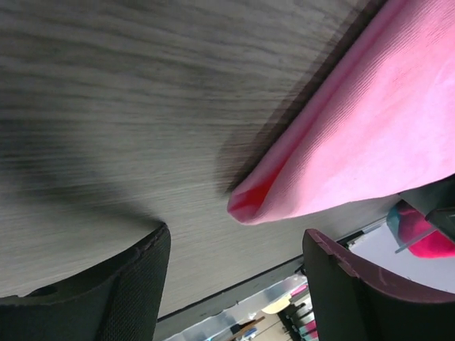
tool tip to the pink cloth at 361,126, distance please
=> 0.071 m
